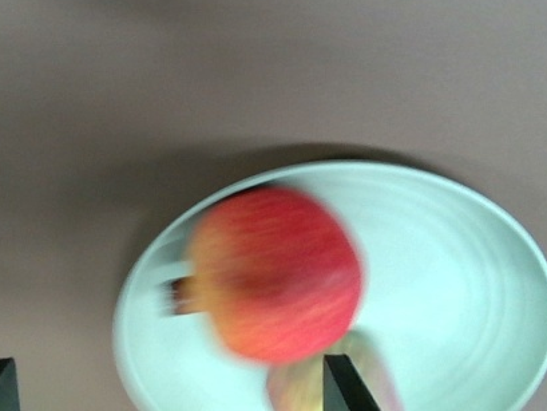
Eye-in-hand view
Q: The pale green plate at (459, 312) sideways from the fingers: how far in cm? Answer in JSON. Positive means left.
A: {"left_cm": -15.0}
Q: How far in the gripper's pointing direction does the pale green plate at (459, 312) lie beyond the fingertips in cm? Answer in JSON.
A: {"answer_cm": 11.2}
